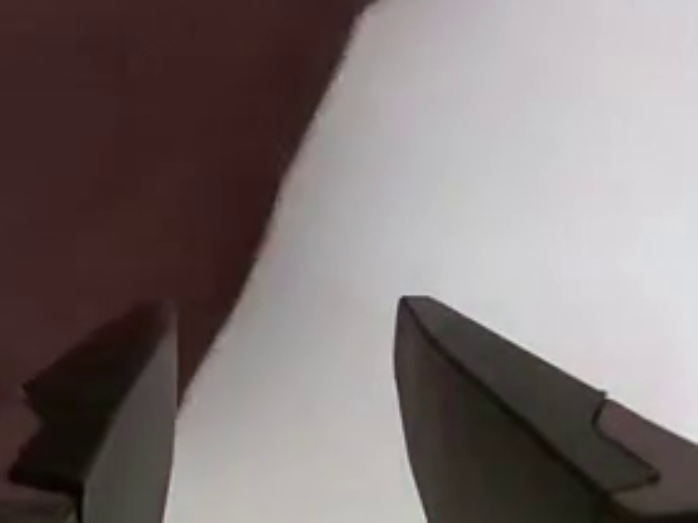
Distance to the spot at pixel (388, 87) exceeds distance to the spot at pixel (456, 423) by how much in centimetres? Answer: roughly 5.4 cm
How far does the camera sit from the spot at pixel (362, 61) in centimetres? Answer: roughly 14.1 cm
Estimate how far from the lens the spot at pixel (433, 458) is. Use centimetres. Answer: roughly 9.5 cm
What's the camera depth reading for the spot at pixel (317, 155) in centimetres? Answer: roughly 14.4 cm
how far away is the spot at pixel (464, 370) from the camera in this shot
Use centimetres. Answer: roughly 8.6 cm
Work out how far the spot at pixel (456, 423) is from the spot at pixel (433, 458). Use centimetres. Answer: roughly 0.9 cm
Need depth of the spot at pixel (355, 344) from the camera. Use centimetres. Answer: roughly 15.4 cm
